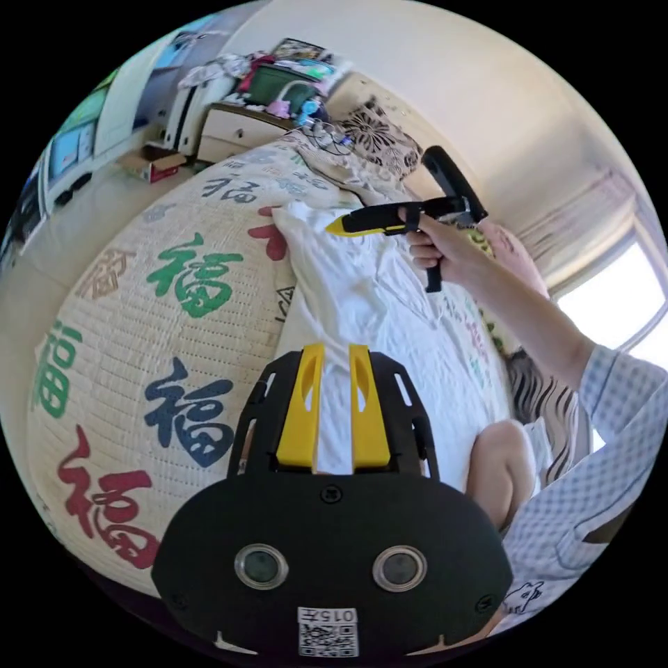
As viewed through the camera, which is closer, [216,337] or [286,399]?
[286,399]

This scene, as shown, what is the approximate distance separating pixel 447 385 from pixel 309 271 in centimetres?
37.1

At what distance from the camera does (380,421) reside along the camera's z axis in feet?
0.238

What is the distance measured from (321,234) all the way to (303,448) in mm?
384

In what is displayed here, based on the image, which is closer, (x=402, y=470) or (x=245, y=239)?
(x=402, y=470)

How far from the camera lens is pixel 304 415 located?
0.248 ft

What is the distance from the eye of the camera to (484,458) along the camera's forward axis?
33.9cm

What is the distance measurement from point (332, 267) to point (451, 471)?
1.477 feet

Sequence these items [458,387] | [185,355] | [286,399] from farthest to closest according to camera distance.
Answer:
[458,387]
[185,355]
[286,399]

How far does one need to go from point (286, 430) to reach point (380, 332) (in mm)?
279

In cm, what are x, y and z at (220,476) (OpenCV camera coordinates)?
(-10.5, 12.2, 12.9)

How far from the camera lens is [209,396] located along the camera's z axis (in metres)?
0.155

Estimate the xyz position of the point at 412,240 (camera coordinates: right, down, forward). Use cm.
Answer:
(9.2, -12.0, 20.9)

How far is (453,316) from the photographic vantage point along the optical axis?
60.5cm

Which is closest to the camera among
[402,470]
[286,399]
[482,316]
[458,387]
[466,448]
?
[402,470]

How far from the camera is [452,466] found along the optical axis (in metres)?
0.297

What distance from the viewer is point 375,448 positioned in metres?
0.063

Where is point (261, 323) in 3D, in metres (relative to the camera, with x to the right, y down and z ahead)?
(-0.088, -0.019, 0.216)

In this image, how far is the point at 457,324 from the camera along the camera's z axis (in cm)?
59.3

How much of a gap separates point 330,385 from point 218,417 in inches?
4.99

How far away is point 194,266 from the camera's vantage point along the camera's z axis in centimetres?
19.6

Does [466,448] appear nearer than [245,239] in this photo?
No

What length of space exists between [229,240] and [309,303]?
15.6 cm
